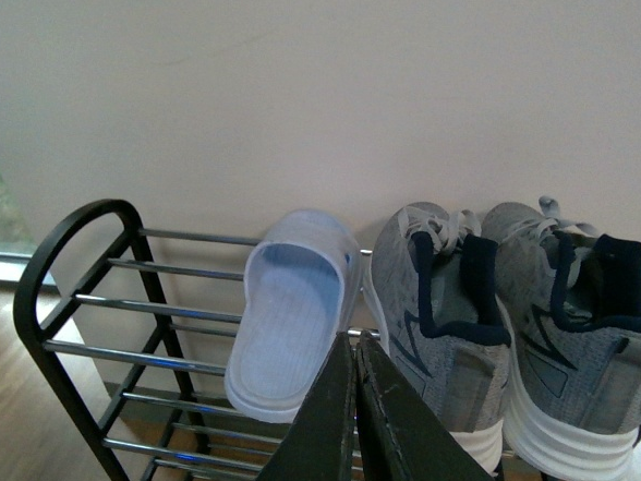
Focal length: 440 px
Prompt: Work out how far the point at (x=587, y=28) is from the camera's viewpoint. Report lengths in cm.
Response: about 37.8 cm

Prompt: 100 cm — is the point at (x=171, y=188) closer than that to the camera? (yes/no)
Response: yes

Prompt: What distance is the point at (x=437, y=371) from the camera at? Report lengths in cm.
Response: about 24.8 cm

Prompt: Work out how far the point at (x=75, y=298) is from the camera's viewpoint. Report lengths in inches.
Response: about 17.6 in

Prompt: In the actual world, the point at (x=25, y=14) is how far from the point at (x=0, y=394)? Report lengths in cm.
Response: about 104.7 cm

